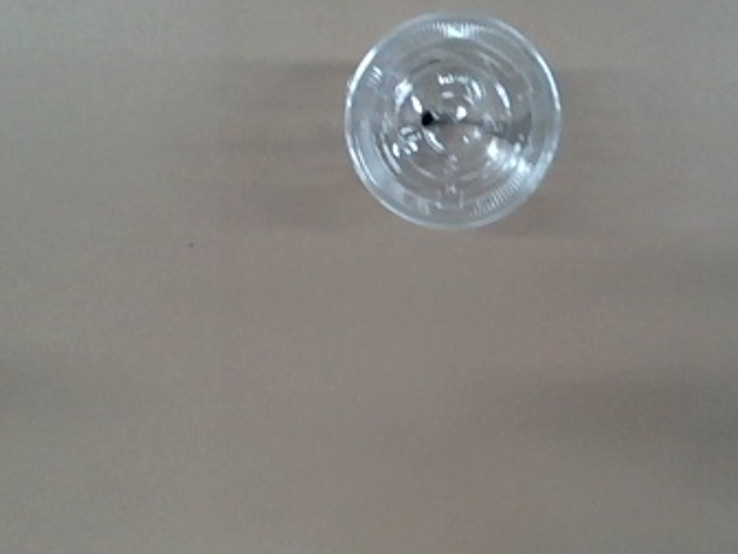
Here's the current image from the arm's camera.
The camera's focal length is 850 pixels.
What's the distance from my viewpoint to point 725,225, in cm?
54.3 centimetres
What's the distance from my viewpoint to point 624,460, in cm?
58.4 centimetres
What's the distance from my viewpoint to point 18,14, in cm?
52.4 centimetres
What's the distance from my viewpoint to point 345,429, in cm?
58.3 centimetres
